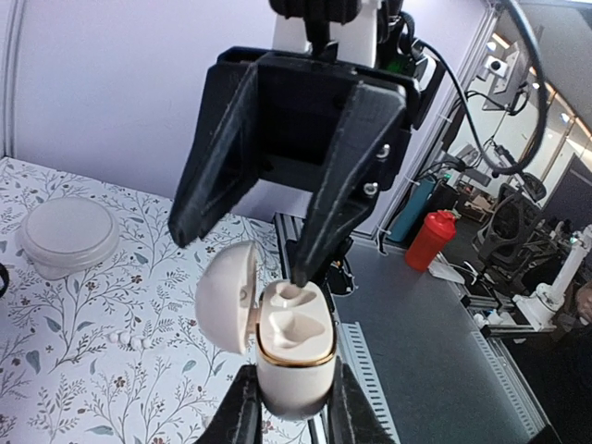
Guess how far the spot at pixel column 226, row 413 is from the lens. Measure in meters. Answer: 0.063 meters
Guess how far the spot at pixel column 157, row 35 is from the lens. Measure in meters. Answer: 0.520 meters
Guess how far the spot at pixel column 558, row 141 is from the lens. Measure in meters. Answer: 3.426 meters
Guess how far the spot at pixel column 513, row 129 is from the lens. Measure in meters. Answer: 3.555 meters
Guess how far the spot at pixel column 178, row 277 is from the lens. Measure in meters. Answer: 0.490 meters
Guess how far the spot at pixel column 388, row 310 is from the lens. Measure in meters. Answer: 0.612 meters
